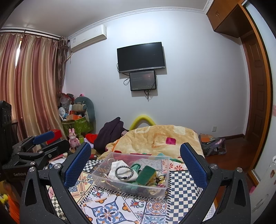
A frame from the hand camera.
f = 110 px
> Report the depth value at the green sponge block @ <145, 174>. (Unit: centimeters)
About 28.0 centimeters
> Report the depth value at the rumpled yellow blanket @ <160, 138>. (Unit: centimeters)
About 87.1 centimeters
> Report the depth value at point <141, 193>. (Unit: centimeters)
About 27.0 centimeters
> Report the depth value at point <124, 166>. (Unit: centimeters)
About 33.3 centimeters
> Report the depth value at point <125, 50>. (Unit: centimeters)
About 148.3 centimeters
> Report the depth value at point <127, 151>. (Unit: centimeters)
About 80.8 centimeters
